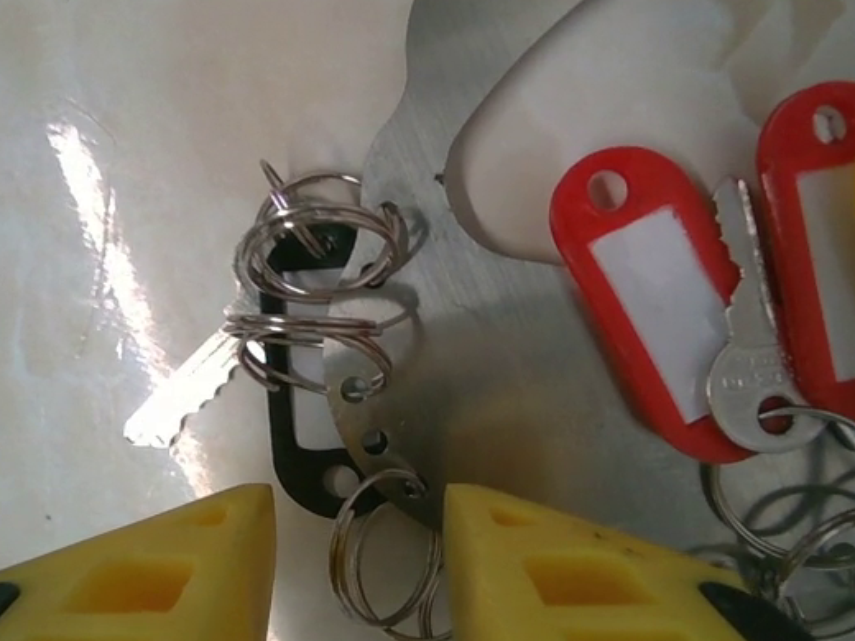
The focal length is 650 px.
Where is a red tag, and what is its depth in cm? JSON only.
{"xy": [643, 252], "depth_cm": 9.5}
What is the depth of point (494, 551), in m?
0.070
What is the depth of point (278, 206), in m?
0.111
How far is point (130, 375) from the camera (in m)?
0.114
